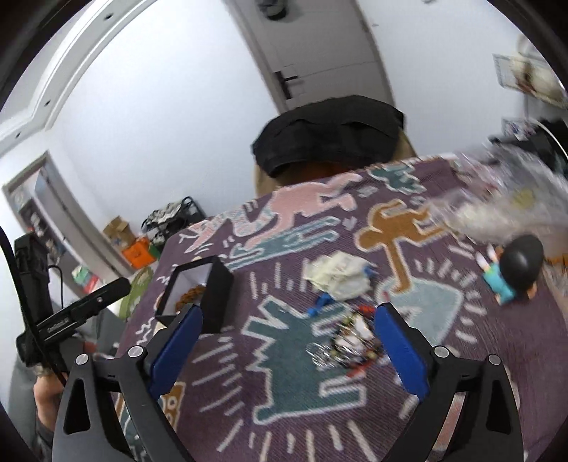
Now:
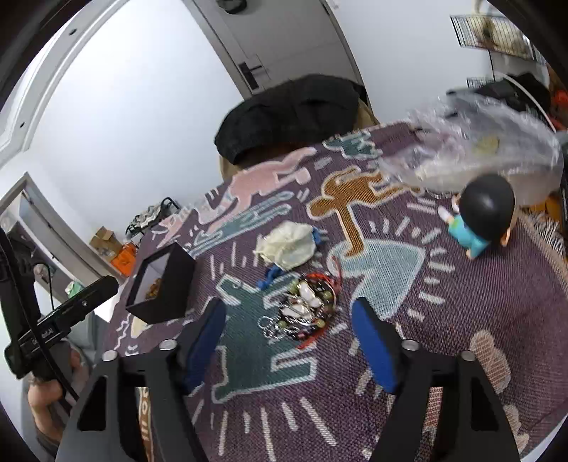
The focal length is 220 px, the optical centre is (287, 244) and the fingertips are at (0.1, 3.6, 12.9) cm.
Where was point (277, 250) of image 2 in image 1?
[331, 280]
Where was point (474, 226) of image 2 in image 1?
[507, 277]
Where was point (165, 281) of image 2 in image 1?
[206, 295]
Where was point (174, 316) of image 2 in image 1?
[210, 331]
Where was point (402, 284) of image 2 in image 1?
[442, 322]
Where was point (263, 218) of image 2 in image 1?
[308, 241]
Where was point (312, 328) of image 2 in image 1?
[364, 358]
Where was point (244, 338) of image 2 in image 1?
[292, 363]
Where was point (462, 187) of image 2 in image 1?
[501, 240]
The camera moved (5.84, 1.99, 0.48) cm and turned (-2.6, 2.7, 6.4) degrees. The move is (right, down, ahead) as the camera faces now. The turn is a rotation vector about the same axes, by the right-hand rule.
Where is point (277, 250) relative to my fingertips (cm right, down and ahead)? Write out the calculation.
Match in image 1: (331, 280)
Lens distortion: small
With the camera's turn undone = (331, 280) rotated by (2.6, -2.7, -6.4) degrees = (323, 265)
Shift in x = 323 - 277 = 46 px
Pixels from centre = 323 - 287 = 36 px
Depth = (focal length × move right - pixels from centre × move ahead) / shift = (220 × 5.84 - 36 × 0.48) / 46 = (1284.8 - 17.28) / 46 = 1267.52 / 46 = 27.6 cm
Right of the camera = (x - centre x) × depth / focal length = (277 - 287) × 27.6 / 220 = -1.3 cm
Down from the camera = (y - centre y) × depth / focal length = (250 - 244) × 27.6 / 220 = 0.8 cm
Offset = (right, down, depth) - fingertips = (-1.3, 0.8, 27.6) - (0.1, 3.6, 12.9) = (-1.4, -2.8, 14.7) cm
Between the fingers? no
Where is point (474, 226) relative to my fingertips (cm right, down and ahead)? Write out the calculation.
Match in image 1: (507, 277)
Lens distortion: too large to triangulate
Depth by eye ≈ 14.3 cm
Right of the camera ≈ 16.8 cm
Down from the camera ≈ -1.6 cm
Offset = (right, down, depth) - fingertips = (16.8, -1.6, 14.3) - (0.1, 3.6, 12.9) = (16.7, -5.2, 1.4) cm
Between the fingers? no
